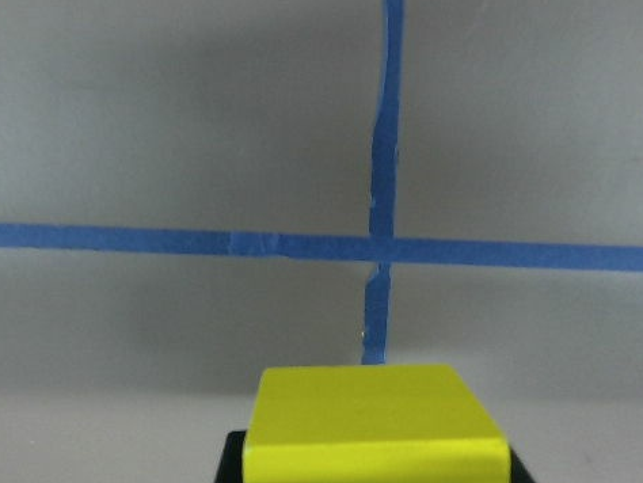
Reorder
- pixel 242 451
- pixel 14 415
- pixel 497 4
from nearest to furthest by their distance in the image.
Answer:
pixel 242 451 < pixel 497 4 < pixel 14 415

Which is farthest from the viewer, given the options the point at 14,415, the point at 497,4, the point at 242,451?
the point at 14,415

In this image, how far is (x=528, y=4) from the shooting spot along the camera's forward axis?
0.775 ft

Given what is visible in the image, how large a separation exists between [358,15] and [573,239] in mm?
120

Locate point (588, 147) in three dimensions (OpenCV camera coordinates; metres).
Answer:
(0.103, -0.036, 0.243)

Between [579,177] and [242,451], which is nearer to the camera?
[242,451]

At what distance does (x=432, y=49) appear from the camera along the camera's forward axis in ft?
0.784

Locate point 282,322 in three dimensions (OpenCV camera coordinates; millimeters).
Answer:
(-15, 32, 251)

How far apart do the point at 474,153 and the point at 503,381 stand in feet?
0.302

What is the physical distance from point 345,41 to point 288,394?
141 mm

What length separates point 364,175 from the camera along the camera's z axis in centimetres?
24.4

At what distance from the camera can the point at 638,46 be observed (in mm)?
240

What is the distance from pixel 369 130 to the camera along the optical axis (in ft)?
0.795

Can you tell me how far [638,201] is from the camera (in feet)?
0.802

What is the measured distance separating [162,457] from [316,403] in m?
0.133

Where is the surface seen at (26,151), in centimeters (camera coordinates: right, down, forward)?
(-11.6, -3.5, 24.4)

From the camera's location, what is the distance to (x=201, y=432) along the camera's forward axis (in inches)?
10.11

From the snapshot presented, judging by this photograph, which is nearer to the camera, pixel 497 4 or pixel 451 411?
pixel 451 411

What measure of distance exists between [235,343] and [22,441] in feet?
0.323

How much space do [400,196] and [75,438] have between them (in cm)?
16.6

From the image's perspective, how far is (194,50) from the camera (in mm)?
239

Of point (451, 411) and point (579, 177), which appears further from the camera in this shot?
point (579, 177)

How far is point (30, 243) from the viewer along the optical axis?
0.249 m
